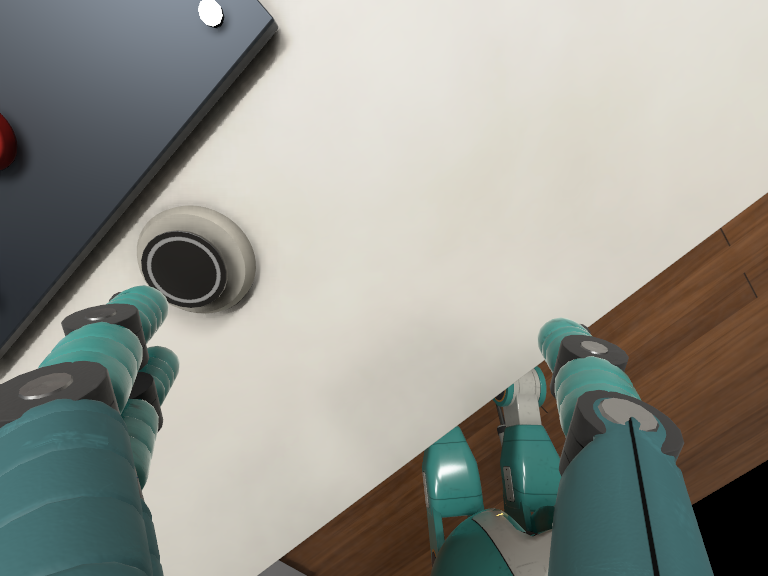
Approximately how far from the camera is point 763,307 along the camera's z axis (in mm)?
1334

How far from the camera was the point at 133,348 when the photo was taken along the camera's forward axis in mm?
86

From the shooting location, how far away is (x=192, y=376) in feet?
1.183

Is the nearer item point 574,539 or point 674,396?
point 574,539

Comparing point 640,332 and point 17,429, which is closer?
point 17,429

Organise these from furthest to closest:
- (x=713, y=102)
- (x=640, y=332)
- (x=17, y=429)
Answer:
(x=640, y=332) → (x=713, y=102) → (x=17, y=429)

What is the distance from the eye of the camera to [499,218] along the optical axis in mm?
325

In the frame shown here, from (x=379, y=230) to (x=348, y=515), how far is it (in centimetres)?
166.4

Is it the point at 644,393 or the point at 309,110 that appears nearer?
the point at 309,110

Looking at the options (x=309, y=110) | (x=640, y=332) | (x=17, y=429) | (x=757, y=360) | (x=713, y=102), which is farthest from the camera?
(x=757, y=360)

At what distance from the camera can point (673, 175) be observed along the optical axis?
1.059 feet

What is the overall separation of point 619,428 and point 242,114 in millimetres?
314

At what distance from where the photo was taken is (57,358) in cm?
7.2

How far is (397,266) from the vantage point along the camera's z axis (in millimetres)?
335

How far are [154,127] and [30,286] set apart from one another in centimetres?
18.1

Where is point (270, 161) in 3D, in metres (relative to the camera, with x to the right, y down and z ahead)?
(-0.096, -0.107, 0.293)

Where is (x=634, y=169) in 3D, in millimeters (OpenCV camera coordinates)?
(231, -109, 318)

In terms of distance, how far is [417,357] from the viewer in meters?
0.373

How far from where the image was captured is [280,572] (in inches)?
60.38

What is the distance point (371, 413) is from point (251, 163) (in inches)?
11.29

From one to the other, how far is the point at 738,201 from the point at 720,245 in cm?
123.2

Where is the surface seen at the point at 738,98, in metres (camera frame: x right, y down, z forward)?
(0.311, -0.166, 0.303)

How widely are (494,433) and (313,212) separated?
4.722 ft
